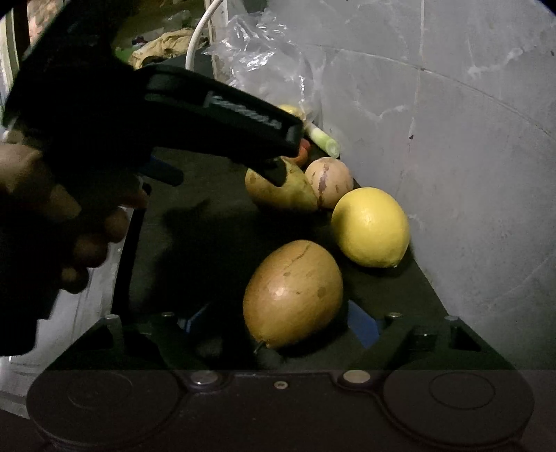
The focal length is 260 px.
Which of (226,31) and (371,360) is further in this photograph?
(226,31)

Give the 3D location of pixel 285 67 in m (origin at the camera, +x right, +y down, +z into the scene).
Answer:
(0.005, -0.237, 0.303)

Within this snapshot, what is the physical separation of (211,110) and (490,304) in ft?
0.620

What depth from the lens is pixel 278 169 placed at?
0.169 meters

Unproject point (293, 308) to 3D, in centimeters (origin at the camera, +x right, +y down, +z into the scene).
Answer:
(0.6, 3.5, 13.1)

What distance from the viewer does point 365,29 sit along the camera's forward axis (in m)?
0.173

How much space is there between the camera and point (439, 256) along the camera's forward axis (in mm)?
173

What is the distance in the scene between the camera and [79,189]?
0.088 m

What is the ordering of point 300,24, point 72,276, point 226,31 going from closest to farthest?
point 72,276, point 300,24, point 226,31

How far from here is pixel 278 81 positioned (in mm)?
319

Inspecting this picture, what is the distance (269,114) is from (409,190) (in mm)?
144

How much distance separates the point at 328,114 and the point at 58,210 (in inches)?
13.01

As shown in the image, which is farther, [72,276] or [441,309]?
[441,309]

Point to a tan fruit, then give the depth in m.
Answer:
(294, 294), 0.133 m

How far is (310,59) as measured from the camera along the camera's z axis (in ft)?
1.032

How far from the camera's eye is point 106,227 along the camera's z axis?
107mm

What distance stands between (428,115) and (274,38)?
31.1cm

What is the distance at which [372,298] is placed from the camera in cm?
17.9
